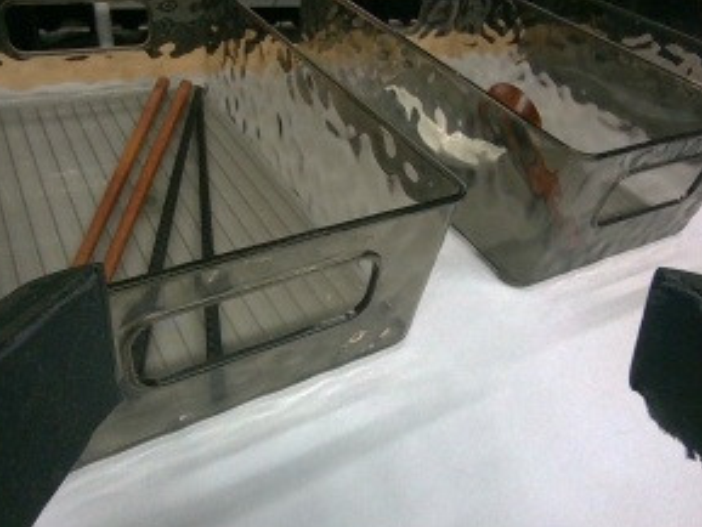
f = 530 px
The range from the camera to the chopstick bin located at (x=392, y=231) is 17.0 cm.
Pixel (x=144, y=93) appears at a camera distance of 35.1 cm.
In camera coordinates, pixel (x=168, y=88) has a depth of 36.1 cm.
From the lens, pixel (x=314, y=144) is about 26.1 cm away.
